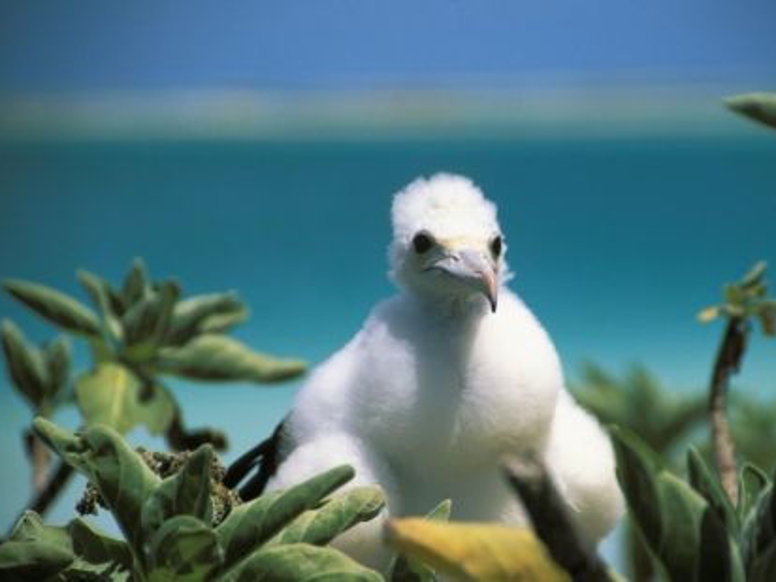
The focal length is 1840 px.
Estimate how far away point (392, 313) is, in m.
1.765
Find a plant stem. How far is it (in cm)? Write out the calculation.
Location: (720, 402)
Edges: (726, 494), (731, 317)
Size in pixels = sqrt((731 - 726)**2 + (494 - 317)**2) = 177 px
Real size ~ 17.3 cm
Depth = focal length * real size / size in pixels = 1840 * 17.3 / 177 = 179.8 cm
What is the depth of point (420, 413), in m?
1.660
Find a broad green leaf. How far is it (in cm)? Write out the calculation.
Location: (302, 565)
Edges: (242, 565), (381, 577)
Size in pixels = sqrt((381 - 242)**2 + (577 - 565)**2) = 140 px
Real size ~ 10.0 cm
Depth = focal length * real size / size in pixels = 1840 * 10.0 / 140 = 131.4 cm
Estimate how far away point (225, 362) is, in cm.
205.1
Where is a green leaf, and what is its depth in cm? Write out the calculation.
Location: (660, 505)
Edges: (620, 428), (694, 575)
Size in pixels = sqrt((694 - 620)**2 + (575 - 428)**2) = 165 px
Real size ~ 10.5 cm
Depth = focal length * real size / size in pixels = 1840 * 10.5 / 165 = 117.1 cm
